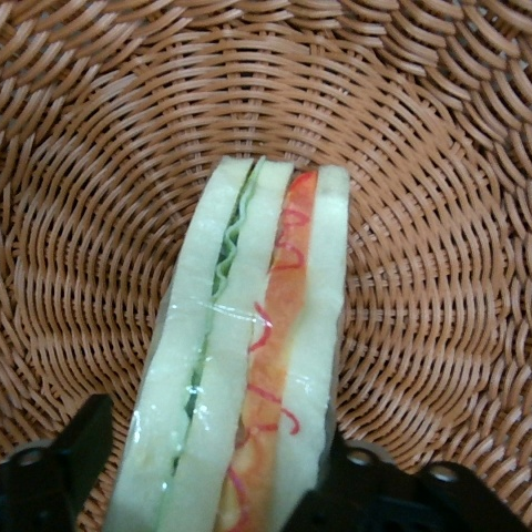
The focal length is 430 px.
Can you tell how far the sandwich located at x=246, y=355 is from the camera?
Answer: 117 mm
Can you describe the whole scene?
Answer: A sandwich in clear wrapping, with white bread and green and orange-red layers, lies in a brown woven basket. Dark gripper parts show at the bottom left and bottom right of the view.
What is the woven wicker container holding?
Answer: A wrapped sandwich
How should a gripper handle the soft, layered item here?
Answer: Grip it gently with light, even pressure so the soft layers aren't crushed and the clear wrap doesn't tear.
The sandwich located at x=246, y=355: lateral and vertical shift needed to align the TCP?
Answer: Right: 13 mm / up: 37 mm
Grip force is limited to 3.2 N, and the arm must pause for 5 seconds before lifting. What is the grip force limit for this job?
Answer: 3.2 N
